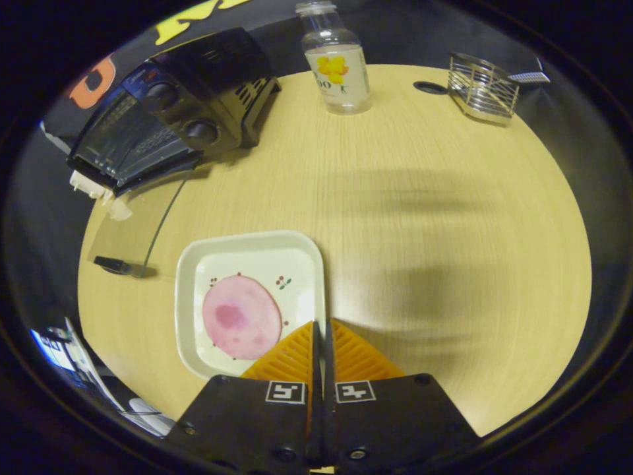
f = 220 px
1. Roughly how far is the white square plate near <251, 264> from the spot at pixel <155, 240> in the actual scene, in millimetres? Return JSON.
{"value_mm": 185}
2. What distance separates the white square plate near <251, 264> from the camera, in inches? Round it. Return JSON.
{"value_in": 7}
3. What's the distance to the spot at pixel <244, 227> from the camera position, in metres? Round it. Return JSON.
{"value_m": 0.20}
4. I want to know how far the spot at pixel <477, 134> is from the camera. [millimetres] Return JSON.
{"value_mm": 171}
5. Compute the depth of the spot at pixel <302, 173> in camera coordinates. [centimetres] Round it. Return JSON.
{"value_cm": 20}
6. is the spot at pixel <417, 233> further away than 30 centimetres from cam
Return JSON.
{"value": false}
